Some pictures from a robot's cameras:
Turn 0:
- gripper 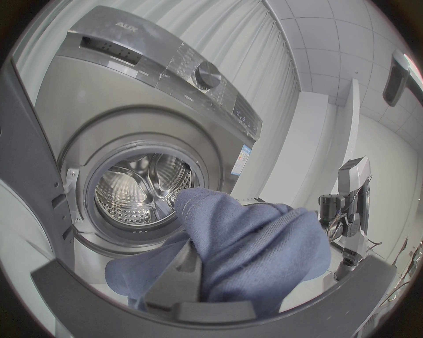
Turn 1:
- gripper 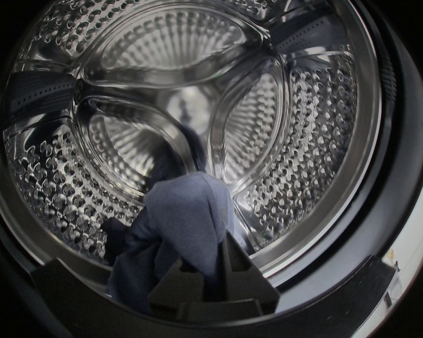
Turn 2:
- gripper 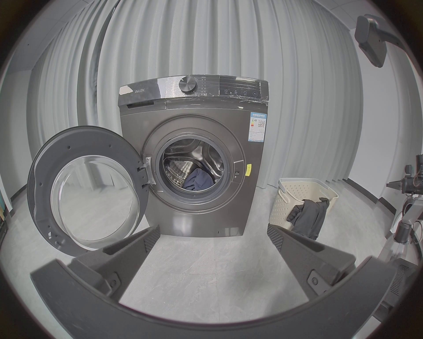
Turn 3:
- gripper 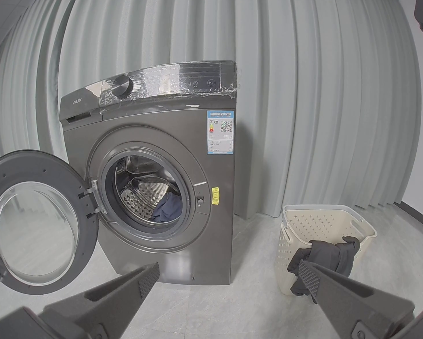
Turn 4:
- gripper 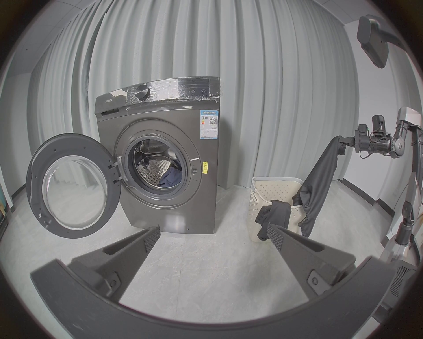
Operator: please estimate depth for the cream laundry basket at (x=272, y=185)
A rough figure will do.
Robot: 0.71 m.
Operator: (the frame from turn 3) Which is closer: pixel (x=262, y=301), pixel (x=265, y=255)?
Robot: Pixel (x=262, y=301).
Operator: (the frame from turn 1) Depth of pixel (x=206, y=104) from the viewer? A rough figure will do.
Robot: 0.20 m.
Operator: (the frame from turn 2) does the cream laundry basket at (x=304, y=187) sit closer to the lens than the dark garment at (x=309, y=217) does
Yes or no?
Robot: No.
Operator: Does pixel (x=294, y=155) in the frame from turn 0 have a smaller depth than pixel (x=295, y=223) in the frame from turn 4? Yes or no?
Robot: No.
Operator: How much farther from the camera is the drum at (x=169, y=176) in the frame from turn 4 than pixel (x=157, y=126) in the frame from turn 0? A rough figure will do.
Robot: 0.49 m.
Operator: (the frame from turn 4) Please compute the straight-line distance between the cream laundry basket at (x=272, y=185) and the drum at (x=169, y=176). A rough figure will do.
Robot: 0.68 m.
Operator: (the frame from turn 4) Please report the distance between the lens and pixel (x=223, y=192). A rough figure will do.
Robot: 1.16 m.
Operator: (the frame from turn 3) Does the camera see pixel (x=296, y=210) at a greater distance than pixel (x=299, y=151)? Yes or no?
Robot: No.
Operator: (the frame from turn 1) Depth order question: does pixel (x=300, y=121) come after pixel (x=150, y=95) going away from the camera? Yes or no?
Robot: Yes.
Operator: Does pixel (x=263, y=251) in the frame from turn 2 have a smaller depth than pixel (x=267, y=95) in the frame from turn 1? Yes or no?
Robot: No.
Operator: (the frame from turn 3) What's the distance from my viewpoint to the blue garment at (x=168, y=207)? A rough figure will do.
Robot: 0.64 m.
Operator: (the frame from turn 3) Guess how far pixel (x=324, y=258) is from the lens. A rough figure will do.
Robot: 0.33 m.
